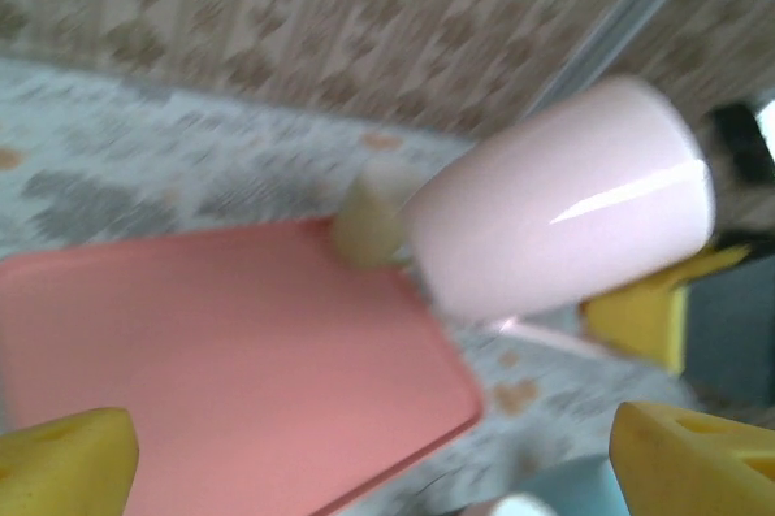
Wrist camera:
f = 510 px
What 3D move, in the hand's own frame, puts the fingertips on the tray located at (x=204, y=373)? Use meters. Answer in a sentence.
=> Go 0.127 meters to the left, 0.193 meters down and 0.241 meters forward.
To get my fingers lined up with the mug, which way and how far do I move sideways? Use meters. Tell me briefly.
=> It comes to 0.065 meters to the right.
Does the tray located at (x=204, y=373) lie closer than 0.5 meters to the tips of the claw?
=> Yep
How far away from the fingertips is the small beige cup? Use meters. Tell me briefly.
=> The gap is 0.401 meters.
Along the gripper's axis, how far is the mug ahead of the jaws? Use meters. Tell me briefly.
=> Something like 0.094 meters.
